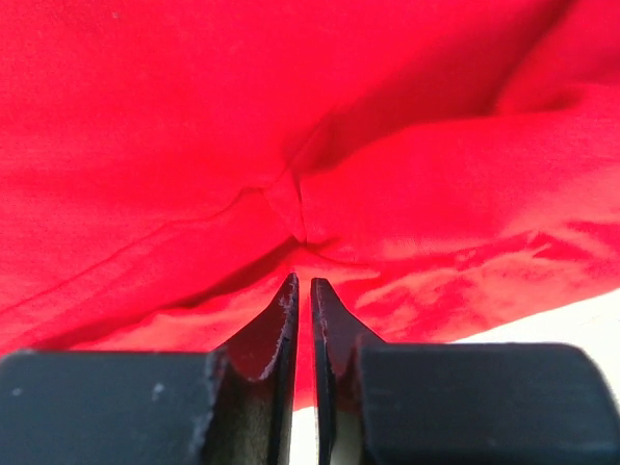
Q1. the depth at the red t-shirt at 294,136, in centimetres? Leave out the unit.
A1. 15.0

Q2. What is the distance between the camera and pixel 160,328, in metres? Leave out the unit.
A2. 0.189

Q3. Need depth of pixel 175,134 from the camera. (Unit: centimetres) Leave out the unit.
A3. 14.6

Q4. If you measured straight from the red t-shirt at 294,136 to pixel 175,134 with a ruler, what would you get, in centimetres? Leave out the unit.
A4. 4.3

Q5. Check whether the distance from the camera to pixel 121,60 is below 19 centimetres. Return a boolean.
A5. true

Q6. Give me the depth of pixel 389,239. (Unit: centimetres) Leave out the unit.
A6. 14.5

